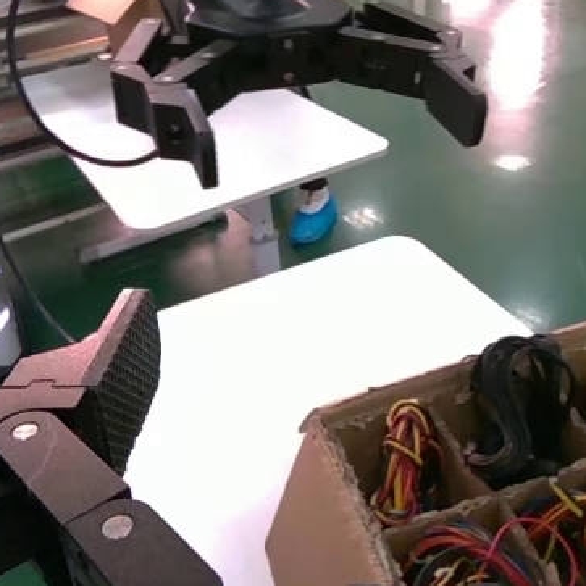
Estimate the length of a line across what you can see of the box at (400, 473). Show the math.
Physical span ≈ 18.1 cm
Endpoints: (268, 556), (473, 428)
Span in pixels = √((473 − 268)² + (556 − 428)²) = 242 px
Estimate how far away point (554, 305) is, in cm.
202.4
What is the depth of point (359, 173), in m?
2.795
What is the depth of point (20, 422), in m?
0.102
